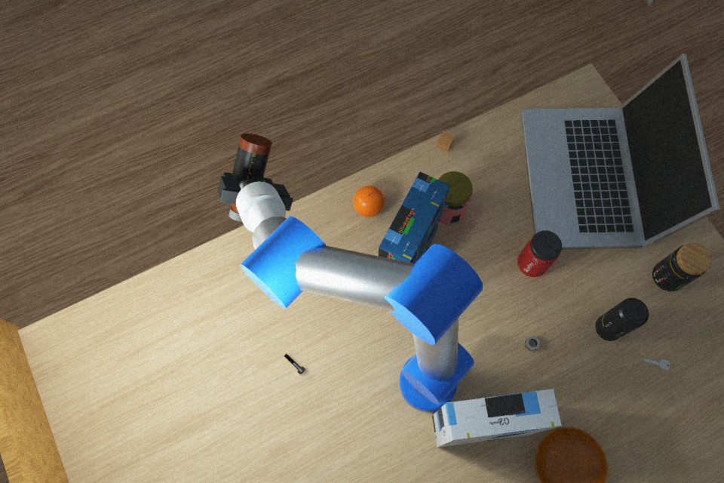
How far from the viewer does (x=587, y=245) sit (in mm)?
1336

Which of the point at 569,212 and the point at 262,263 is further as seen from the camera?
the point at 569,212

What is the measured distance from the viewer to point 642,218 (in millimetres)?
1344

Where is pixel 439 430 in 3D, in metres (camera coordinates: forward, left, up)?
(1.148, -0.136, -0.332)

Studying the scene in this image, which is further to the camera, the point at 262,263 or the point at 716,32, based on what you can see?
the point at 716,32

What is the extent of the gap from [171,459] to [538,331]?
2.418 feet

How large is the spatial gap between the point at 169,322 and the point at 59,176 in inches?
43.04

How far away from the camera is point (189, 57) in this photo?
7.493ft

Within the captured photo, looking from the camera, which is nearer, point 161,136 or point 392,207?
point 392,207

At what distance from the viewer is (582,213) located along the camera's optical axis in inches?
53.49

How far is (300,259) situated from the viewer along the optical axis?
0.81 metres

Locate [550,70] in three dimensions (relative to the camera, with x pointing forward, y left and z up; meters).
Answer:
(2.266, -0.652, 0.592)

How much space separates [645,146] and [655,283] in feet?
0.93

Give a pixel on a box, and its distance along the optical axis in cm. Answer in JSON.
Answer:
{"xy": [415, 220], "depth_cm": 112.2}

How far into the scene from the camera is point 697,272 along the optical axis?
1.20 meters

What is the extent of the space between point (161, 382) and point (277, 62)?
1.36 m

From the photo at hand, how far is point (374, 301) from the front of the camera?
2.574 ft

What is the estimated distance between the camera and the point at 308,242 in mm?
816
